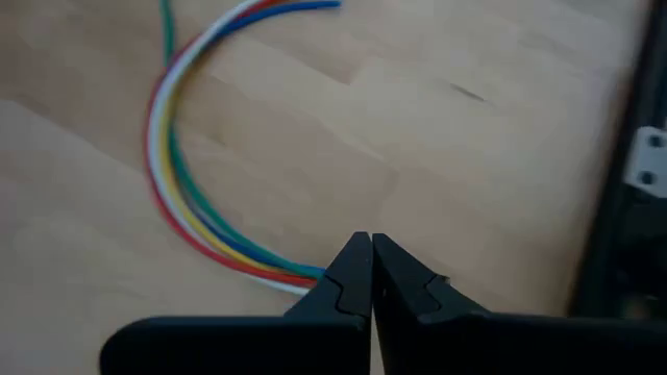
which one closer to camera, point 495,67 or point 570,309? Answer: point 570,309
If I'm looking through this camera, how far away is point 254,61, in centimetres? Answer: 25.4 centimeters
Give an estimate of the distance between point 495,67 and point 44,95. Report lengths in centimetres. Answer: 33.5 centimeters
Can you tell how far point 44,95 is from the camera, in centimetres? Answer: 23.3 centimeters
